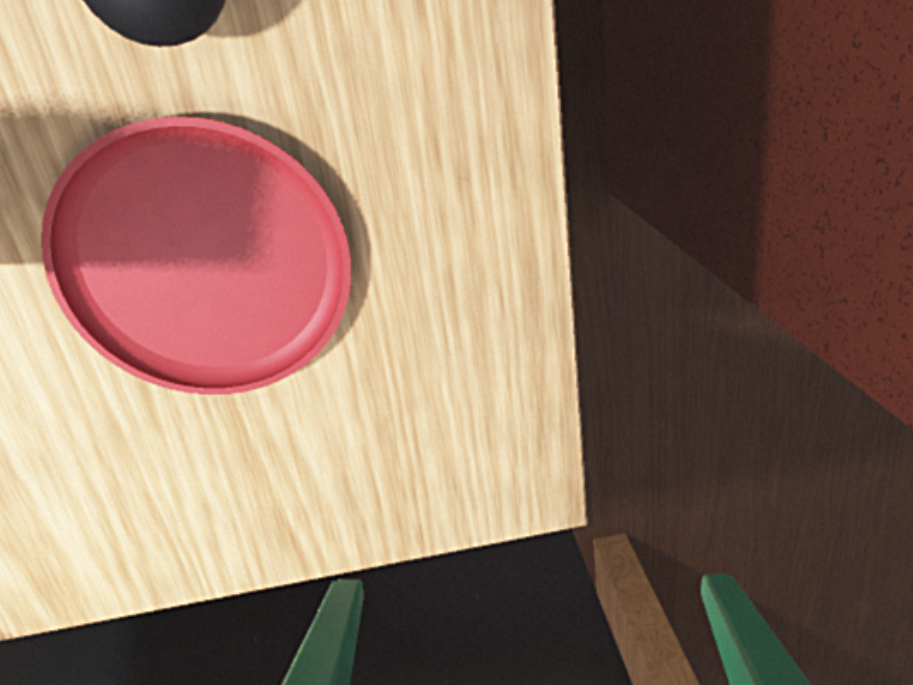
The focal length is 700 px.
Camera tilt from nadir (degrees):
26
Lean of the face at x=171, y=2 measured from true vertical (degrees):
54
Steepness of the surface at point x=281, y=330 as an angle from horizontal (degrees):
0
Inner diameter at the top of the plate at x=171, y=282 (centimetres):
15.8
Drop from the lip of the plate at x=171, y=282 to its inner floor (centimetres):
1.1
